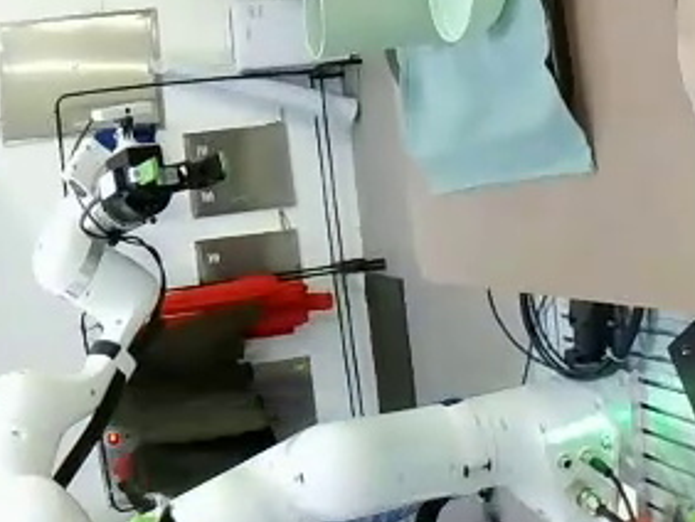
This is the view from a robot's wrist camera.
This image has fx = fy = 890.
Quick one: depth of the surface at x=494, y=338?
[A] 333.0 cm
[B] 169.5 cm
A

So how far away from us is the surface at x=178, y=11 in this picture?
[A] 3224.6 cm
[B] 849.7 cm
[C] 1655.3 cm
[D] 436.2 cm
D

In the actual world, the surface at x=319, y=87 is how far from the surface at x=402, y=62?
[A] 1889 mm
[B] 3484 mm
B

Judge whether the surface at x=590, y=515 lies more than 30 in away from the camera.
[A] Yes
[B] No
A

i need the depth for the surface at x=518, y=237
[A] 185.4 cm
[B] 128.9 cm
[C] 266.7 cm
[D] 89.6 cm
D

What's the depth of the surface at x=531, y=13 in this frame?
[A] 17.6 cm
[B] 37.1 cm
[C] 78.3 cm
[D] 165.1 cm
C

